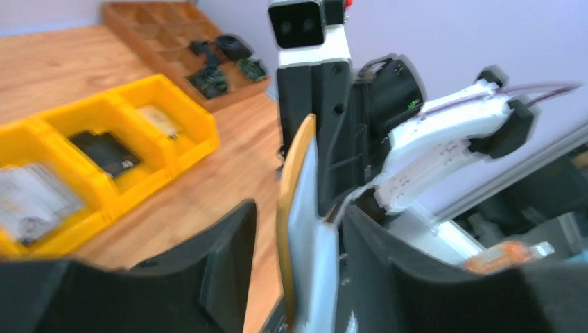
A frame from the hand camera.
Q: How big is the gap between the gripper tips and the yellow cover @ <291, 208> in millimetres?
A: approximately 33mm
